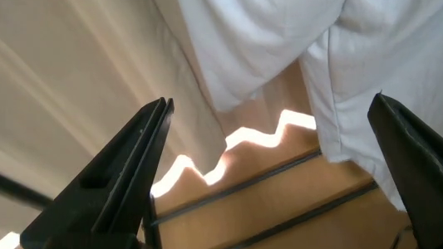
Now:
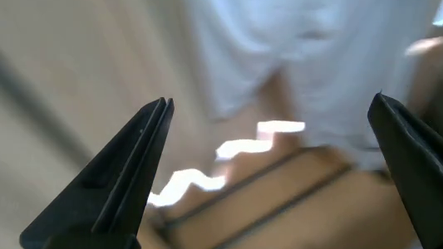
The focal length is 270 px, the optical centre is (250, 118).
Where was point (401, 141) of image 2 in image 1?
on the gripper
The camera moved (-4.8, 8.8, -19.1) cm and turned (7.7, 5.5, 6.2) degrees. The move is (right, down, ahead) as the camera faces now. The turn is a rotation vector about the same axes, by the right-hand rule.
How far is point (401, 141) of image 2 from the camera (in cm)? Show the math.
In image 1: it moves with the camera, so can't triangulate
Depth by eye ≈ 11.3 cm
